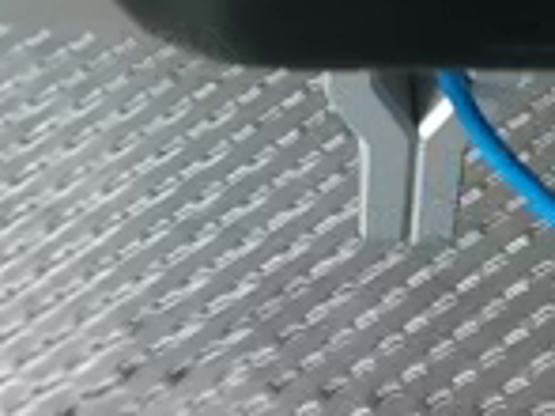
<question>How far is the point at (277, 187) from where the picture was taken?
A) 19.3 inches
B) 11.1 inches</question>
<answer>A</answer>
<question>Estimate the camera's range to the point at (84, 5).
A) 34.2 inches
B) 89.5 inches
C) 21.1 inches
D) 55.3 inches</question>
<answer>C</answer>
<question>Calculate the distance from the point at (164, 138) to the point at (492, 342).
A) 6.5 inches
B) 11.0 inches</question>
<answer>A</answer>
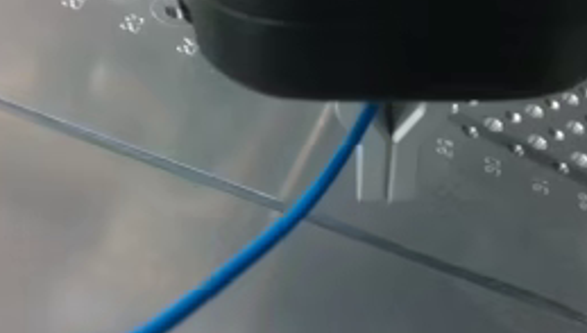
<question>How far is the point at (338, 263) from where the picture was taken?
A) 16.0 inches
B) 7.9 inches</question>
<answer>B</answer>
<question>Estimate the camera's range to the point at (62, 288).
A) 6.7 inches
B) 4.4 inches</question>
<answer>A</answer>
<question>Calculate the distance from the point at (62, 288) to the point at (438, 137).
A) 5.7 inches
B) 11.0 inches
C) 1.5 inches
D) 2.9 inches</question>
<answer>A</answer>
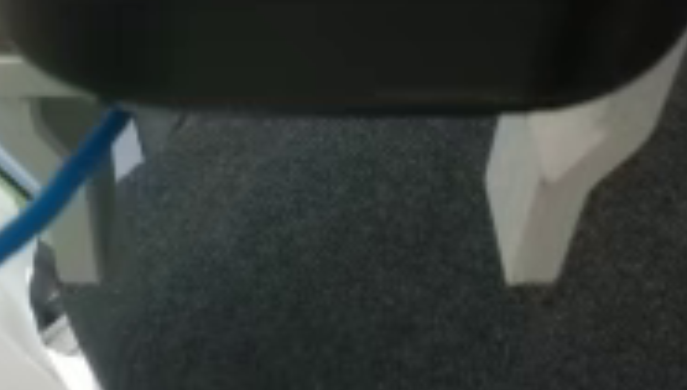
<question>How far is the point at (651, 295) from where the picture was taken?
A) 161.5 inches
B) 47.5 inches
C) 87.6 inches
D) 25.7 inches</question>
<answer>D</answer>
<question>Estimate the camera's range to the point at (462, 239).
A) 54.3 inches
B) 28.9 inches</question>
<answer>B</answer>
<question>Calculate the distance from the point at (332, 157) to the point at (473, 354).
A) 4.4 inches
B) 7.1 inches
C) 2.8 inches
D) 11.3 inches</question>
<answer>B</answer>
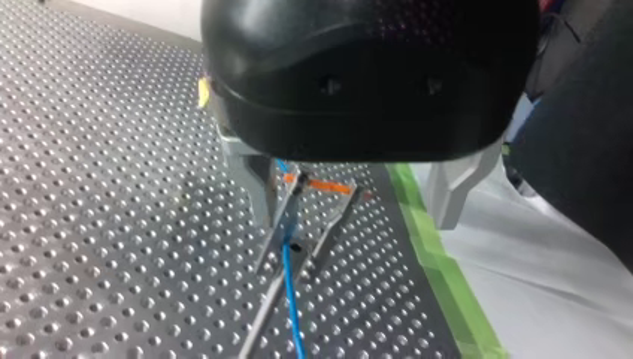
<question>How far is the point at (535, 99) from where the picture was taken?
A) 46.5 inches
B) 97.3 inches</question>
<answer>A</answer>
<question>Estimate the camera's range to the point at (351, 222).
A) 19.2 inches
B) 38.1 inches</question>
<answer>A</answer>
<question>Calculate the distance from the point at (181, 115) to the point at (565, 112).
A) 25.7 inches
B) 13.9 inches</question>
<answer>A</answer>
